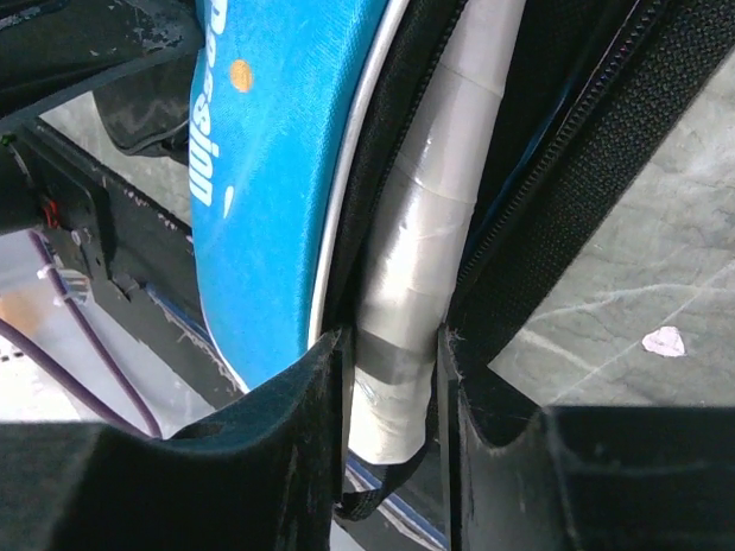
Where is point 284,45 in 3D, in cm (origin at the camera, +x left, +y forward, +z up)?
(1.9, 11.9, 5.3)

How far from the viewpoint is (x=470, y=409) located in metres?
0.081

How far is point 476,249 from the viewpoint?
14.4cm

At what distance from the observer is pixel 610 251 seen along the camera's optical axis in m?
0.128

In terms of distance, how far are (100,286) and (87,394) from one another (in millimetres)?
86

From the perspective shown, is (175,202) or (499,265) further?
(175,202)

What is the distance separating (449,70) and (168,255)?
245 millimetres

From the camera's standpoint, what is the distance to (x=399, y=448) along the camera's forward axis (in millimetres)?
156

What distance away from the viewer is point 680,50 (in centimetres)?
9.9

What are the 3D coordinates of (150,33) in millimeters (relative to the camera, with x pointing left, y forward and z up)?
(65, 160, 73)

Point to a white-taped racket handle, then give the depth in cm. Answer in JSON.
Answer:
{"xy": [431, 226], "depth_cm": 12.1}

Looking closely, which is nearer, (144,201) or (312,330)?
(312,330)

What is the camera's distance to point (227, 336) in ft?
0.663

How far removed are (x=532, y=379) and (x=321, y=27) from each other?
0.388 feet

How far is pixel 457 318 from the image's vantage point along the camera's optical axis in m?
0.163

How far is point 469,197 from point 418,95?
27mm

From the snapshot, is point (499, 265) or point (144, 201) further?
point (144, 201)

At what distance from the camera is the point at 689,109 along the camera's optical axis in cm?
10.5
